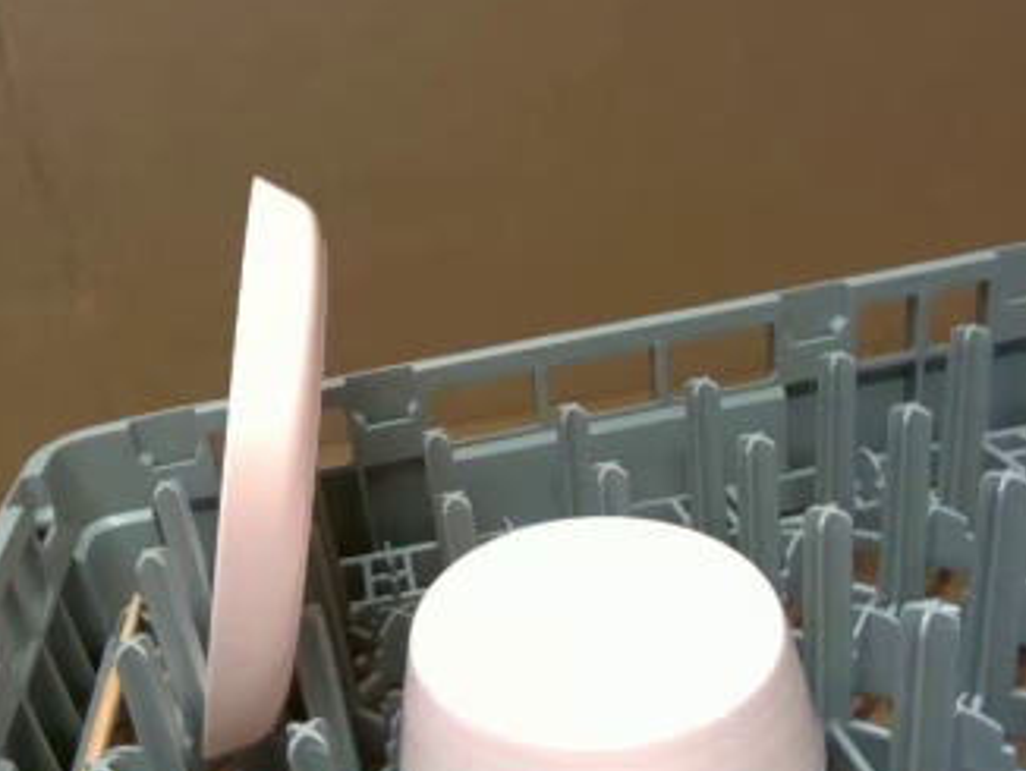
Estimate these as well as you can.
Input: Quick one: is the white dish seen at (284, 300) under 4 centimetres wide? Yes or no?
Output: Yes
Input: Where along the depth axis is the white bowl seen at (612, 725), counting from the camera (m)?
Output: 0.239 metres
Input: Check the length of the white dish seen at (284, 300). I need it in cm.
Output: 15.4 centimetres
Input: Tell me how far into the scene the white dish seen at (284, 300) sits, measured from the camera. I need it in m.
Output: 0.261 metres
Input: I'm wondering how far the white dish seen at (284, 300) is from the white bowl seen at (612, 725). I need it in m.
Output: 0.131 metres
